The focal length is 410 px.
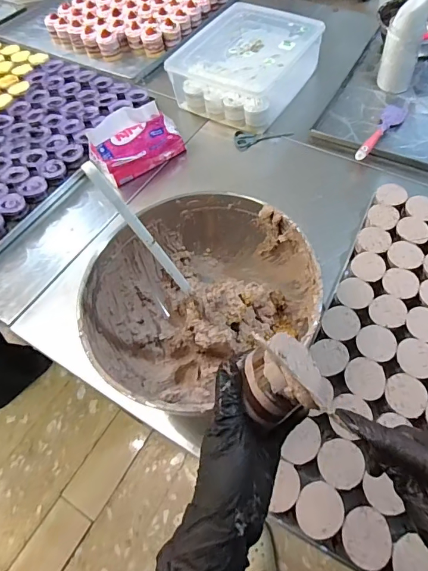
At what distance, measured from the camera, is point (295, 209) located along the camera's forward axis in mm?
973

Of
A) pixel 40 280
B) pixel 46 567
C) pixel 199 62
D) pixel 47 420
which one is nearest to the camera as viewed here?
pixel 40 280

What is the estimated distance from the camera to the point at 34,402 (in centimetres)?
147.4

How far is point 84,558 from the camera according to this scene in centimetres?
125.7

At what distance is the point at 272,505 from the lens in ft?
1.790

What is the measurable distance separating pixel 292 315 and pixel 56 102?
821 mm

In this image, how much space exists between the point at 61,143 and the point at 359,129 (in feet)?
2.318

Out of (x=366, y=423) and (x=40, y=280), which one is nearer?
(x=366, y=423)

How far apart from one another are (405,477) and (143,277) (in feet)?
1.724

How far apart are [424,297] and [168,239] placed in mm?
437

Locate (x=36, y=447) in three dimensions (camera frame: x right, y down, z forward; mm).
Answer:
(-540, 482, 1425)

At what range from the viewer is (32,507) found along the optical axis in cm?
133.1

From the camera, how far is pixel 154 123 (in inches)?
35.19

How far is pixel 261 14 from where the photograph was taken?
101.6 centimetres

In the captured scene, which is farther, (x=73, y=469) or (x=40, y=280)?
(x=73, y=469)

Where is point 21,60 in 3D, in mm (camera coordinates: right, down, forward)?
(-539, -641, 1132)

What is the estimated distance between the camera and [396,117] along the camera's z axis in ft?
2.981

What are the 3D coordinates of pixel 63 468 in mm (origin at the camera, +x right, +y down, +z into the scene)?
(-441, 532, 1382)

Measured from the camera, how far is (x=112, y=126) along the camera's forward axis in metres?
0.873

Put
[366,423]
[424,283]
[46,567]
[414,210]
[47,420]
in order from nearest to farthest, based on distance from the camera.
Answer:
1. [366,423]
2. [424,283]
3. [414,210]
4. [46,567]
5. [47,420]

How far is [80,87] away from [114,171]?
0.347 meters

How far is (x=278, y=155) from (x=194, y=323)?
522 millimetres

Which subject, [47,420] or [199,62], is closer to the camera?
[199,62]
